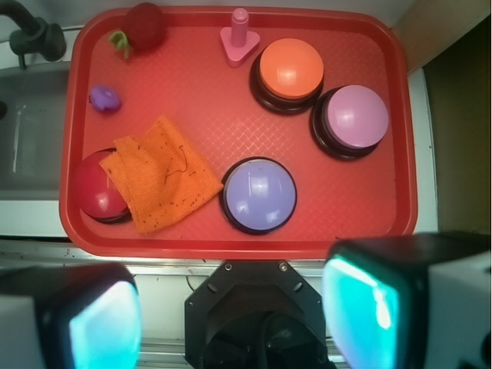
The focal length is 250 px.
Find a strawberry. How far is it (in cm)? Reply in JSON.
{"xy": [144, 26], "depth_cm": 27.6}
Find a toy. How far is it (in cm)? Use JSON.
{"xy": [104, 97], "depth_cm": 27.8}
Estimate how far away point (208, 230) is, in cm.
29.2
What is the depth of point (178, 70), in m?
0.303
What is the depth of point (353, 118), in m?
0.266
